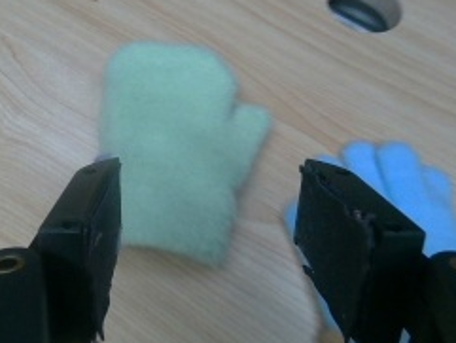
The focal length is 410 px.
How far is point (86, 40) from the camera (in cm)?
24.5
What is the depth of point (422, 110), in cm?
23.4
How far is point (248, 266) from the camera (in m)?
0.191
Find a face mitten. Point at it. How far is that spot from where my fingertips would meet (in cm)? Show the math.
Where the fingertips would meet: at (202, 198), depth ≈ 11.2 cm
Face mitten: at (182, 135), depth ≈ 19.8 cm
Forward = object depth - fingertip depth = 19.8 - 11.2 = 8.6 cm
Right of the fingertips ≈ -0.3 cm
Down from the fingertips ≈ -2.5 cm
Distance = sqrt(forward^2 + right^2 + down^2) = sqrt(8.6^2 + (-0.3)^2 + (-2.5)^2) = 9.0 cm
